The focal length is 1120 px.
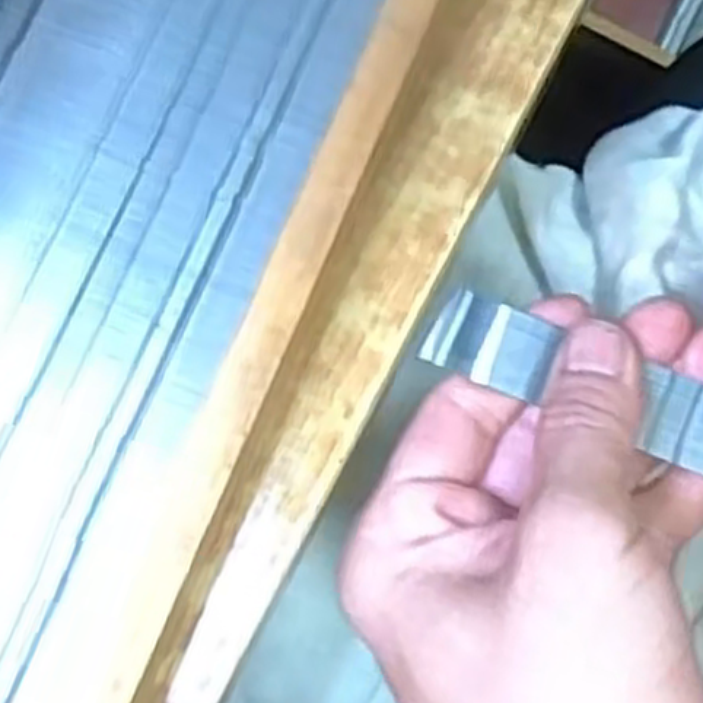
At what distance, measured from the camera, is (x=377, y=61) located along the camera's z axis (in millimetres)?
260

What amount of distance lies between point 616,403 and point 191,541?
103 millimetres

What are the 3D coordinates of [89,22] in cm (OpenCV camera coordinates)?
(-6.8, -8.6, 28.6)

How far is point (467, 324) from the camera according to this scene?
0.972 feet

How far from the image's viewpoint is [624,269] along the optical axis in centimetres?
34.8

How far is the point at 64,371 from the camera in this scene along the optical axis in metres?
0.275

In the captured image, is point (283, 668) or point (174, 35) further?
point (283, 668)

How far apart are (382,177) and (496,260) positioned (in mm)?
77

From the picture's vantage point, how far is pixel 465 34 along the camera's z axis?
287 mm

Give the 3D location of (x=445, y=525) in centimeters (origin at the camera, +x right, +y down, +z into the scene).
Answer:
(2.2, 4.0, 27.0)

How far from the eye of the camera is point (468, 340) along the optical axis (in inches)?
11.62

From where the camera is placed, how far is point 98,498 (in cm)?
27.1

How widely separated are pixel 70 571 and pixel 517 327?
123 millimetres

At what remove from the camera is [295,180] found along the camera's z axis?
27.6 centimetres

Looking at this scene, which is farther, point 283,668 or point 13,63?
point 283,668

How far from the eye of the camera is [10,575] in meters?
0.272

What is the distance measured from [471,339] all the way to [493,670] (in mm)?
88

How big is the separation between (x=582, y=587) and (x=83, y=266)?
0.454 feet

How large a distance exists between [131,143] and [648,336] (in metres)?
0.142

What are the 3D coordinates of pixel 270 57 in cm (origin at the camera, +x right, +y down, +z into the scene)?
(-2.1, -7.5, 28.0)
